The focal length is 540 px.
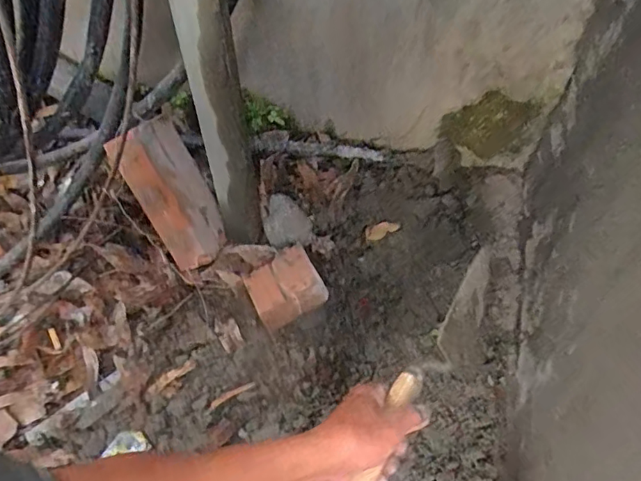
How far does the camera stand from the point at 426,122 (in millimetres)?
792

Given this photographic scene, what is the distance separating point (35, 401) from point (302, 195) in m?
0.465

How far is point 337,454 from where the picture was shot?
468 mm

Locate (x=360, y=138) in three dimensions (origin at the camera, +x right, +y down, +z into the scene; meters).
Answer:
(0.064, -0.160, 0.849)

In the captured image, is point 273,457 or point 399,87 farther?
point 399,87

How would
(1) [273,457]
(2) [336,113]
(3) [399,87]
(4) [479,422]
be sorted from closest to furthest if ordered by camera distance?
(1) [273,457] < (4) [479,422] < (3) [399,87] < (2) [336,113]

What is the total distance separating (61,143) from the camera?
80.9 cm

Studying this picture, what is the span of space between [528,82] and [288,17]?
32.3 centimetres

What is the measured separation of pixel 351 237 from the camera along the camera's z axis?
81.1 centimetres

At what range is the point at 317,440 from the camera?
46.8 centimetres

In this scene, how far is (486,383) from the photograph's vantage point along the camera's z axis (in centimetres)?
68.9

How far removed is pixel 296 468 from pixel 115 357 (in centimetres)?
38.8

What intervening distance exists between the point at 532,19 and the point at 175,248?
53.6 cm

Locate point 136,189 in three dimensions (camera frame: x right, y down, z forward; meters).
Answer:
(-0.248, -0.069, 0.729)

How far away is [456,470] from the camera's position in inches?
25.52

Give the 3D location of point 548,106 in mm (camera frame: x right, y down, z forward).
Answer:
(297, -174, 698)

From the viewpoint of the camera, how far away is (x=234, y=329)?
0.742 m

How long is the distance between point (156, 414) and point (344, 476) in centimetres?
31.9

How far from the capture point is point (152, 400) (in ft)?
2.313

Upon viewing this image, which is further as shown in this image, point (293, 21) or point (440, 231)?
point (440, 231)

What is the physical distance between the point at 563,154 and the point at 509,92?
12.8 centimetres

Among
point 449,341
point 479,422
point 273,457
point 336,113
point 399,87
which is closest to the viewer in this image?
point 273,457
